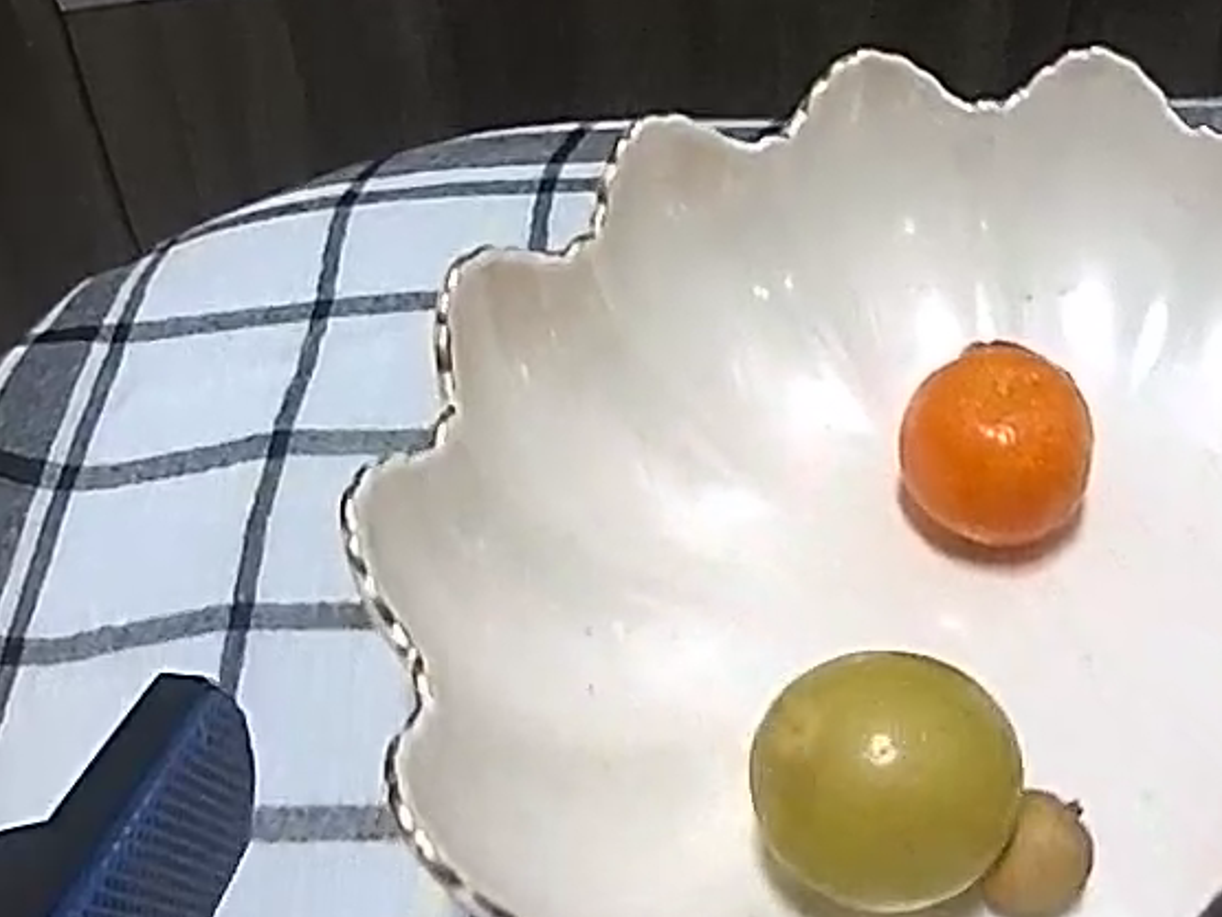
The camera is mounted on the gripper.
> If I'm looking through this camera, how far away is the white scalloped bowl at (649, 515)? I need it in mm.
Approx. 304mm
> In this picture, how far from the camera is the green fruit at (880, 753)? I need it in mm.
Approx. 221mm
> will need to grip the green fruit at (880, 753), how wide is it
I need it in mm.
Approx. 48mm
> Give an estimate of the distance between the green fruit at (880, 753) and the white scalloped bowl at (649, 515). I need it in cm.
Approx. 9.9cm
